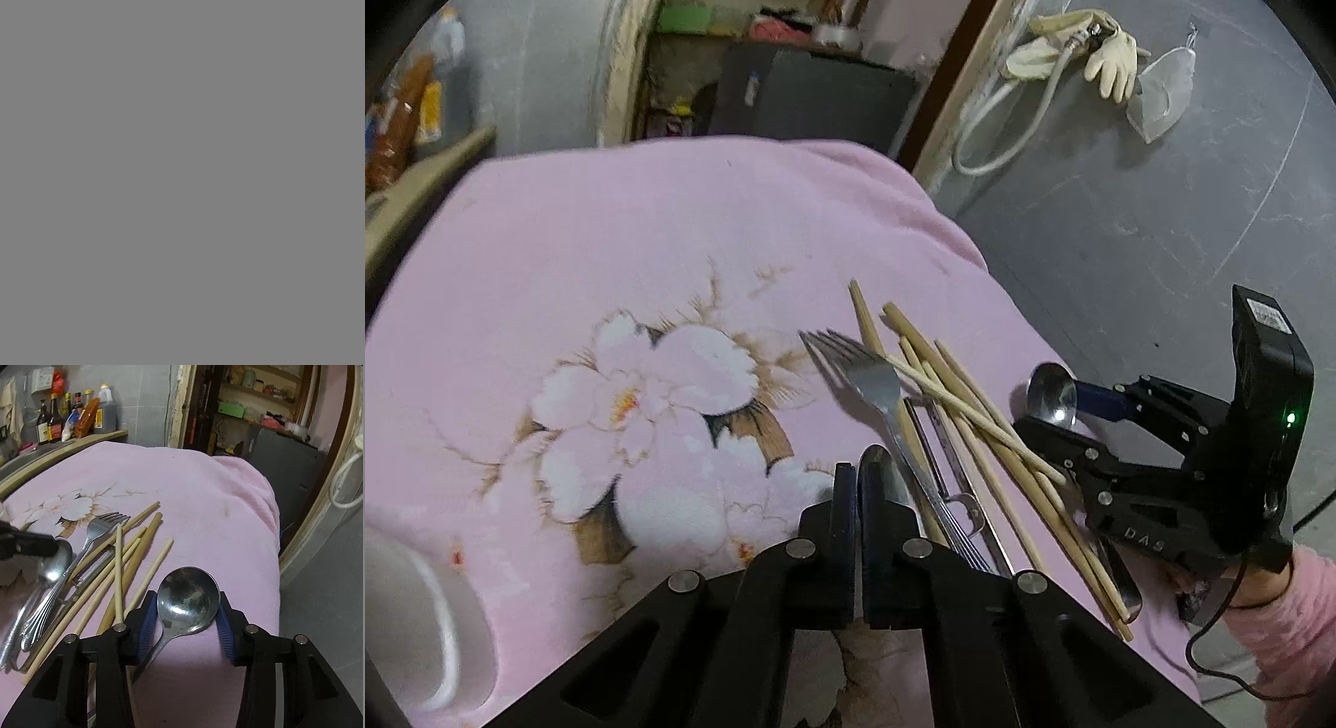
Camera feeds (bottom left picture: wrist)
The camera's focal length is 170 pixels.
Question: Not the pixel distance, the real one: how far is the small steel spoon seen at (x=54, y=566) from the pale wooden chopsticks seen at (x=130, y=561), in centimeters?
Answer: roughly 7.3 centimeters

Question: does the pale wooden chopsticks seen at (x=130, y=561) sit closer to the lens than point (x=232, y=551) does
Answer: Yep.

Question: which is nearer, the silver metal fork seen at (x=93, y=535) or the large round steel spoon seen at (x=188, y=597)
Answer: Pretty sure it's the large round steel spoon.

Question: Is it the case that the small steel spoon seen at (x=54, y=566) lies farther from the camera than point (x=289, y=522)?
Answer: Nope.

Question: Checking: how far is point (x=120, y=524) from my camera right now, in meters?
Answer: It's roughly 0.175 meters from the lens.

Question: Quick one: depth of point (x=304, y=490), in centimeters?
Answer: Maybe 85.2 centimeters.

